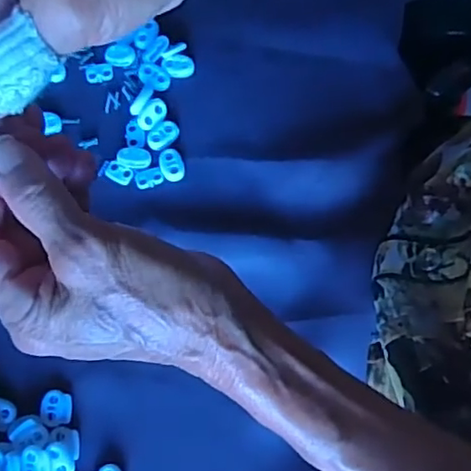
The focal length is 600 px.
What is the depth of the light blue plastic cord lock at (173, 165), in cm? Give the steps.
Edges: (171, 148), (171, 182)
Real span: about 2.2 cm
Span in pixels = 182 - 148 = 34 px
Distance from the camera = focal length * real span / span in pixels = 600 * 2.2 / 34 = 38.8 cm
